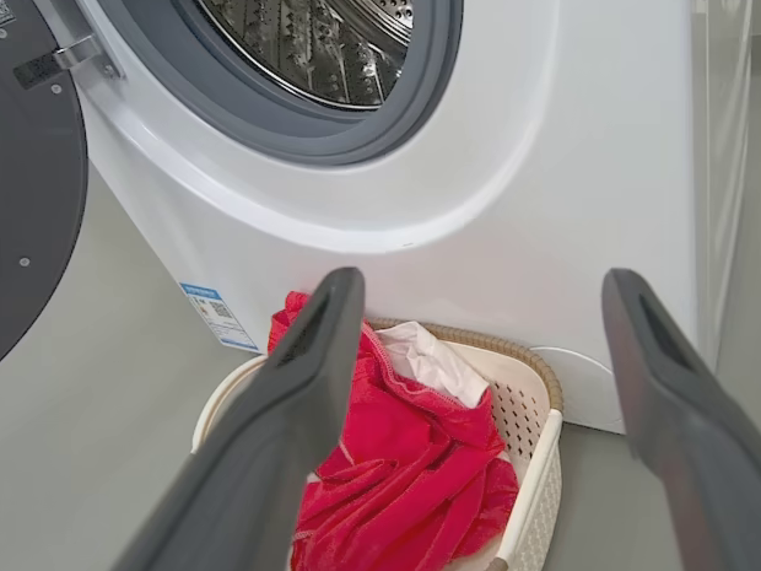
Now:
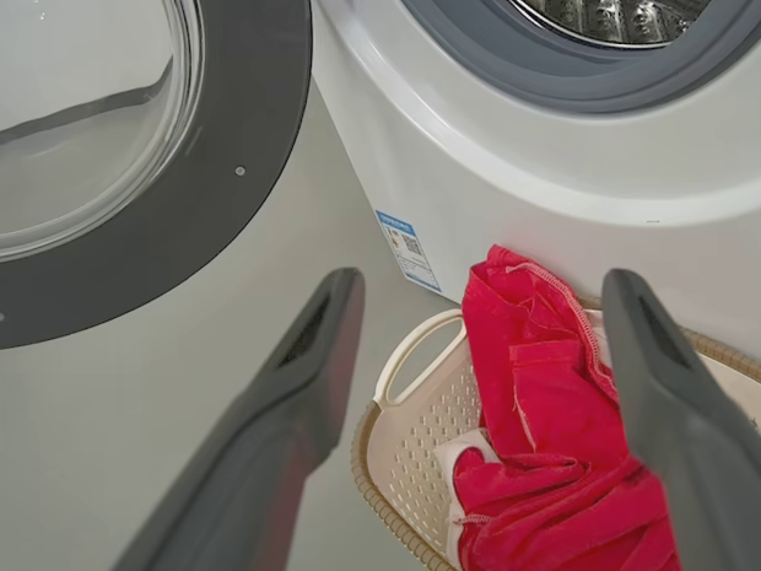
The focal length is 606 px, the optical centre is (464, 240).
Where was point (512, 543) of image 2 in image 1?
[335, 546]
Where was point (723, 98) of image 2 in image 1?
[432, 140]
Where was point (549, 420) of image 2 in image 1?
[361, 434]
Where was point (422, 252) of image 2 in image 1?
[231, 314]
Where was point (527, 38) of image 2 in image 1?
[286, 109]
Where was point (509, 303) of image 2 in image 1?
hidden
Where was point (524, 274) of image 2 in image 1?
hidden
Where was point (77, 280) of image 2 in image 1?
out of view
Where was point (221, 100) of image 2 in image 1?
out of view
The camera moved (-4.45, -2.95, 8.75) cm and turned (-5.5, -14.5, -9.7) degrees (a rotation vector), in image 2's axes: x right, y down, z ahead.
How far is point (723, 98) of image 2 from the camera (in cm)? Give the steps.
Same point in image 1: (432, 140)
Lens distortion: small
Without the rotation = (432, 140) rotated by (5.5, 14.5, 9.7) degrees = (611, 85)
Disparity in x = 611 - 723 = -112 px
Pixels from centre = 611 - 464 = 147 px
Depth = (focal length · move right - pixels from centre · move ahead) / disparity = (606 · (-4.45) - 147 · 8.75) / (-112) = (-2696.7 - 1286.25) / (-112) = -3982.95 / (-112) = 35.6 cm
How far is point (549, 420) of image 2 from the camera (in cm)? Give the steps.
Same point in image 1: (361, 434)
Lens distortion: small
Without the rotation = (361, 434) rotated by (5.5, 14.5, 9.7) degrees = (490, 363)
Disparity in x = 490 - 549 = -59 px
Pixels from centre = 490 - 464 = 26 px
Depth = (focal length · move right - pixels from centre · move ahead) / disparity = (606 · (-4.45) - 26 · 8.75) / (-59) = (-2696.7 - 227.5) / (-59) = -2924.2 / (-59) = 49.6 cm
